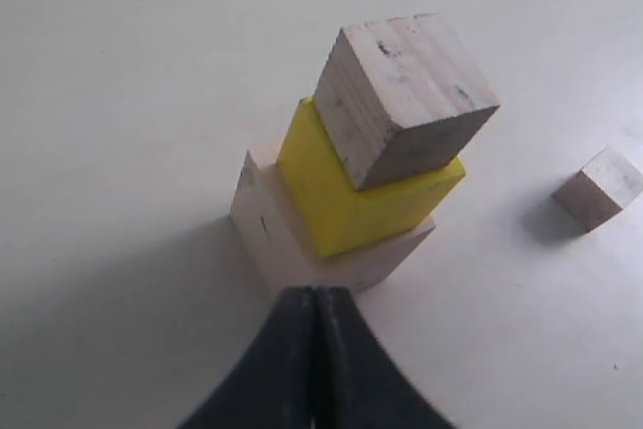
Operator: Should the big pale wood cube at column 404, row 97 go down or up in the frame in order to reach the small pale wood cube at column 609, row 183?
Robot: down
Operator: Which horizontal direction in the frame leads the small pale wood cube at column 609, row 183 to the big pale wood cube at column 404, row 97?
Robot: left
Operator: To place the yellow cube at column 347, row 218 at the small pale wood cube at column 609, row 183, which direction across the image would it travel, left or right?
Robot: right
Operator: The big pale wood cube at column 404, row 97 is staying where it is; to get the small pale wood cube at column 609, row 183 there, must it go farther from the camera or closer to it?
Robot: closer
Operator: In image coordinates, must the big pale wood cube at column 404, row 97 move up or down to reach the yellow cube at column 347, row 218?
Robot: down
